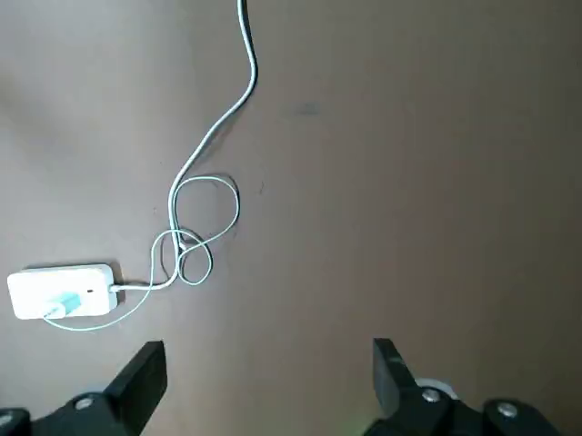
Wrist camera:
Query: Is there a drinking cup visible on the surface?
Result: No, there is not.
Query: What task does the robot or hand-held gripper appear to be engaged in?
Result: Apparently handling a cable or plug
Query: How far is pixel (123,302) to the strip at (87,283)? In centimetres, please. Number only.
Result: 7.1
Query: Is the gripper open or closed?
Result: The gripper is open, with its two black fingers held apart.
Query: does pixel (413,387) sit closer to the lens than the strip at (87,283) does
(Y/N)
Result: Y.
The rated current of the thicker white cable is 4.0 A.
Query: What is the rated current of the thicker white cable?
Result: 4.0 A
